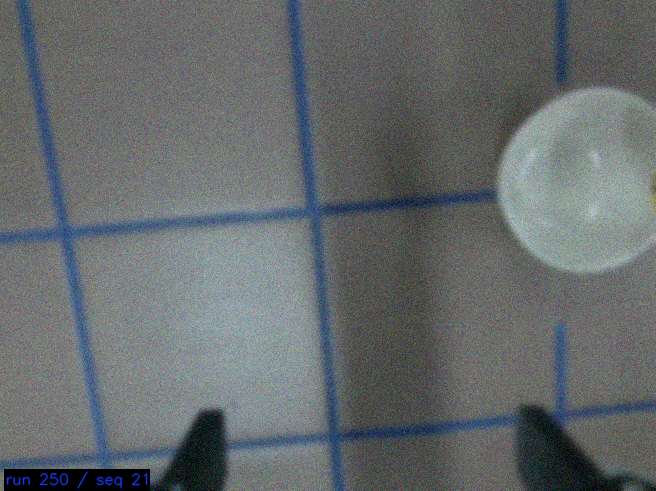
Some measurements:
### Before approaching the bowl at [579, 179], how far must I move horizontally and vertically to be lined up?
22.6 cm right, 8.9 cm up.

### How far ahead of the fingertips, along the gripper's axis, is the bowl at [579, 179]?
About 31.4 cm.

